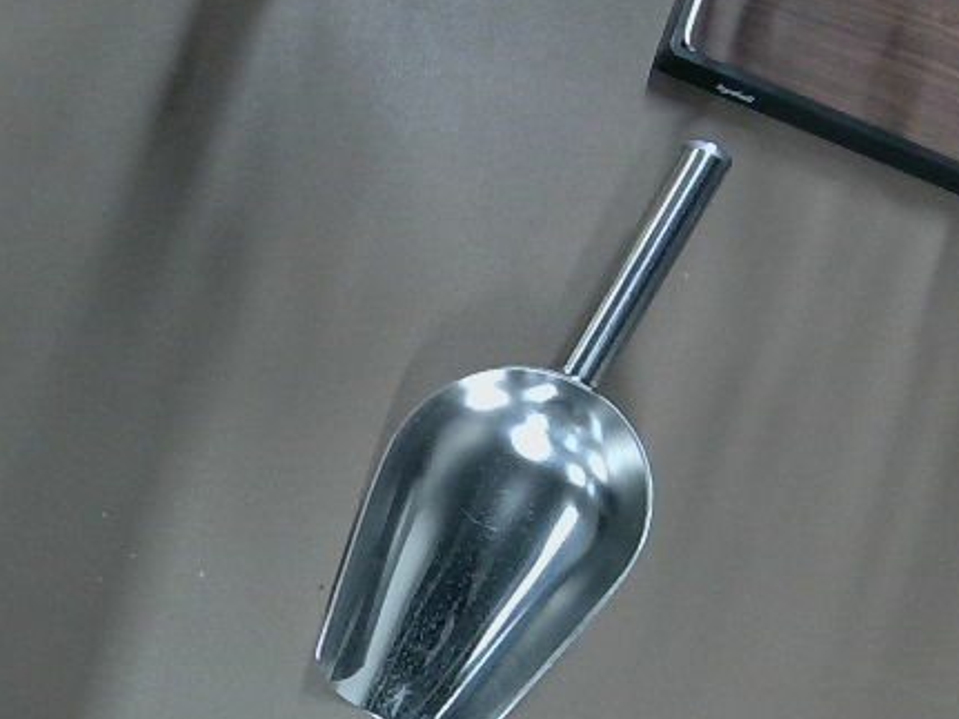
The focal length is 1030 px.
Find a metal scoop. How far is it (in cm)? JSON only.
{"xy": [508, 506], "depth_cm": 37.8}
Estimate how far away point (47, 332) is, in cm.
39.1
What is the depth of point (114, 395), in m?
0.392
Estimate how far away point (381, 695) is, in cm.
39.0
